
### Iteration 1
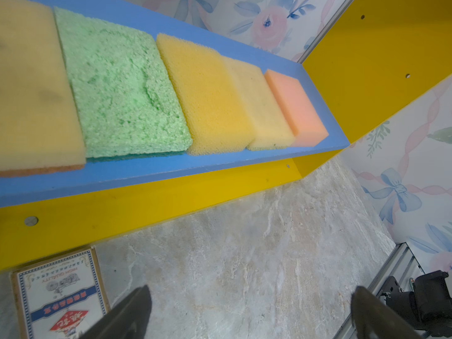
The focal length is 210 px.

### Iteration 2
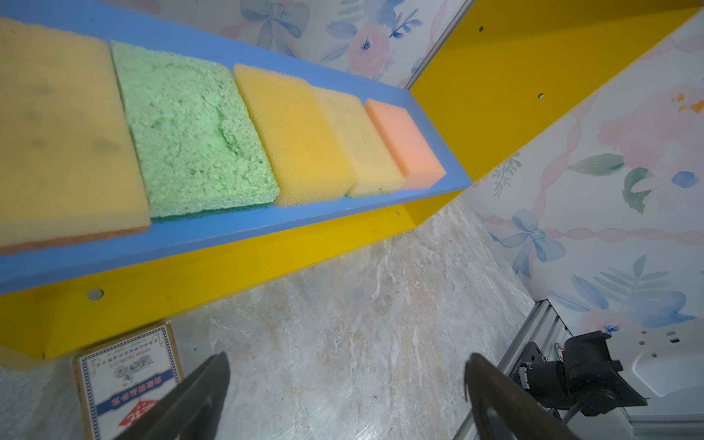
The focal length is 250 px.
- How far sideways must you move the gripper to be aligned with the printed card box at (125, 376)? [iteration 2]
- 16.6 centimeters left
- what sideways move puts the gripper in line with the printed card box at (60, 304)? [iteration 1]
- 16.9 centimeters left
